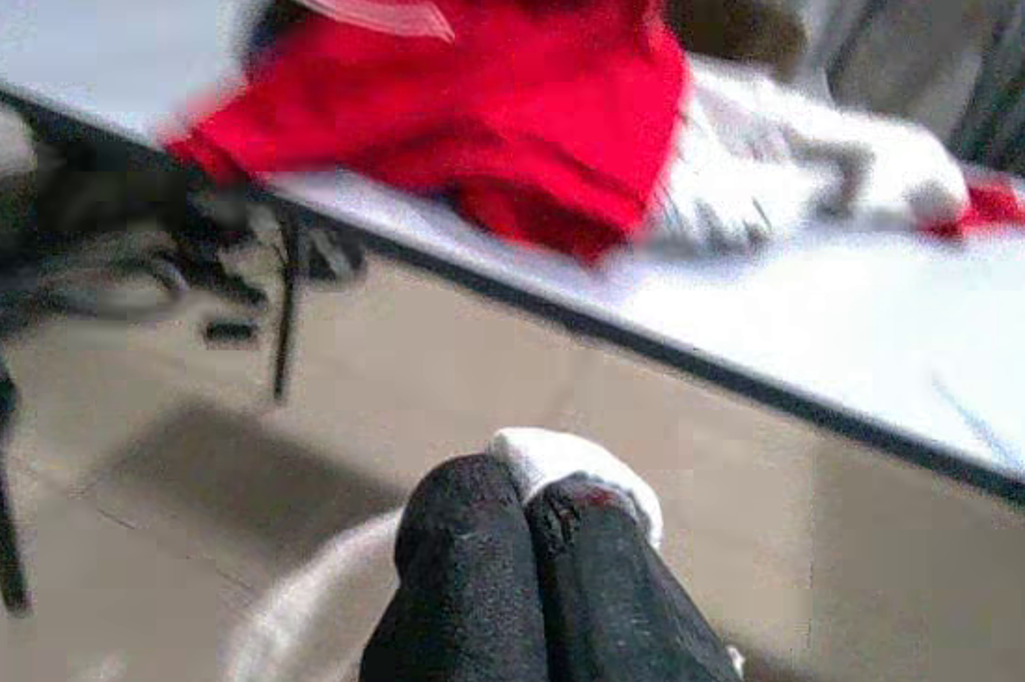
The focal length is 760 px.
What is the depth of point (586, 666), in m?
0.06
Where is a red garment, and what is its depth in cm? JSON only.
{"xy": [526, 112], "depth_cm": 42.2}
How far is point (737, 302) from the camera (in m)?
0.42
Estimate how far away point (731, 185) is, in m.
0.45
